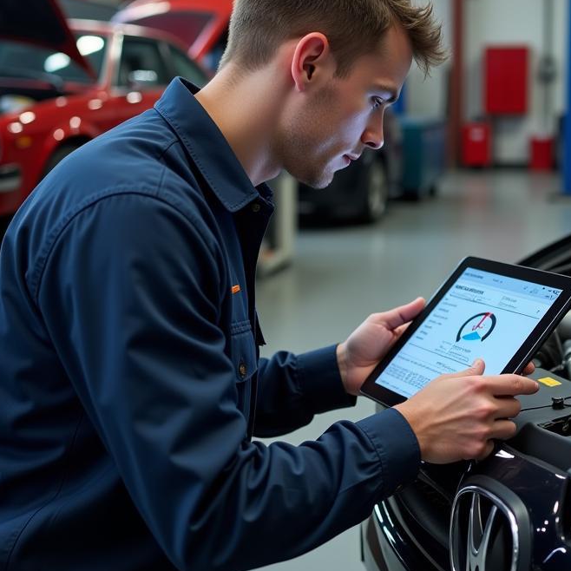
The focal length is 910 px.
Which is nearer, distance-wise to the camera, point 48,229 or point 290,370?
point 48,229

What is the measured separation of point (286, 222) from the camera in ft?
21.1

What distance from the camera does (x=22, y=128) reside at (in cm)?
468

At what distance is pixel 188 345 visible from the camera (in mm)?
971

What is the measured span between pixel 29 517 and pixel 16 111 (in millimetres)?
3967

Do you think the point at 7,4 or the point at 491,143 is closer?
the point at 7,4

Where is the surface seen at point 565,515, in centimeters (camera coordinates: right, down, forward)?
(32, 26, 104)

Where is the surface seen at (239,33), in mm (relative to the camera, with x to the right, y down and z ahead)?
(-62, -344, 1240)

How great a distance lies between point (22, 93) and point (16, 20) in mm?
1132

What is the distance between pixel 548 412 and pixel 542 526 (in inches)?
9.5

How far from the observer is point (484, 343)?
132 cm

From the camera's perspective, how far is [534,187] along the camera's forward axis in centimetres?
1204

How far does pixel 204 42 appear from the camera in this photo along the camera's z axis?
282 inches

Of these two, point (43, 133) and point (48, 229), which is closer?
point (48, 229)

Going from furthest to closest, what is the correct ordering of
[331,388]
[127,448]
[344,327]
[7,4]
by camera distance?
[344,327]
[7,4]
[331,388]
[127,448]

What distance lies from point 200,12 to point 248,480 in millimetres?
6855

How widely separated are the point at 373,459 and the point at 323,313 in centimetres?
400

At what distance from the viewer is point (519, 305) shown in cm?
133

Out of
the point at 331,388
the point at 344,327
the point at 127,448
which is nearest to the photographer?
the point at 127,448

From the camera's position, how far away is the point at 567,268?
2.08 meters

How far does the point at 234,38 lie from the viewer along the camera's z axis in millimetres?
1253

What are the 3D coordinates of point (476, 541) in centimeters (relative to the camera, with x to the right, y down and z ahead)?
(23, 31, 111)

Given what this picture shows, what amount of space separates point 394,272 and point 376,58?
502 cm
